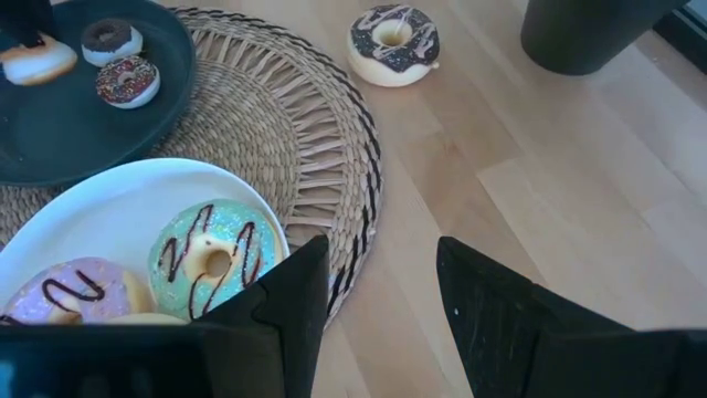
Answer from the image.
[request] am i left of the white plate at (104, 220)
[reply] No
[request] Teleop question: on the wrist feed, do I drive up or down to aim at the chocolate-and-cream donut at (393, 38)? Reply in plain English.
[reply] Should be up.
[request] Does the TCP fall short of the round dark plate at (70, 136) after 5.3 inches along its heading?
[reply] Yes
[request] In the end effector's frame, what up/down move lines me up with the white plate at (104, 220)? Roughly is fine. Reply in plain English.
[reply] Shift 2 inches down.
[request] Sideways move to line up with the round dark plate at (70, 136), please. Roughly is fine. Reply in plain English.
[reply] About 10 inches left.
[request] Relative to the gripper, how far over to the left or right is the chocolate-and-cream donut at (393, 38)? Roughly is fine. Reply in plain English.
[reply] Roughly 1 inch right.
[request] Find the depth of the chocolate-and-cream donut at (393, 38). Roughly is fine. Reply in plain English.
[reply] Maybe 12 inches.
